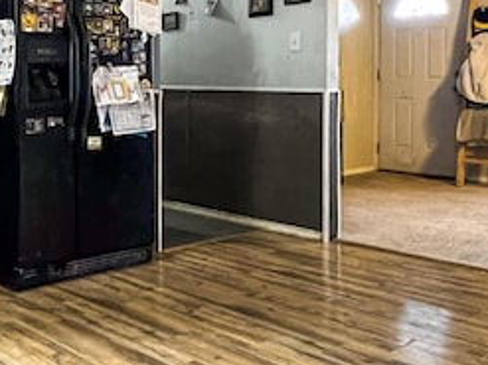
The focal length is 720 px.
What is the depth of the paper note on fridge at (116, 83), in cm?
361.7
